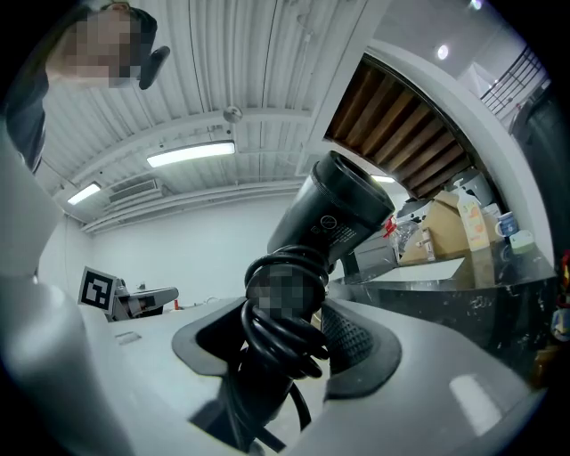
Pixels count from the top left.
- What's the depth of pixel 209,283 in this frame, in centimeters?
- It's about 213.6 cm away.
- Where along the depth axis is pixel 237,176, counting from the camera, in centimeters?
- Roughly 246.2 cm.
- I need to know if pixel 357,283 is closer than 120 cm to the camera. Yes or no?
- Yes
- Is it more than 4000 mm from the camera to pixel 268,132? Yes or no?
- No
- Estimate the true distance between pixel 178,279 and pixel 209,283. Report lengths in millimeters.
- ~640 mm
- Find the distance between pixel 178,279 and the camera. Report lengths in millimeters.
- 2031 mm or so.
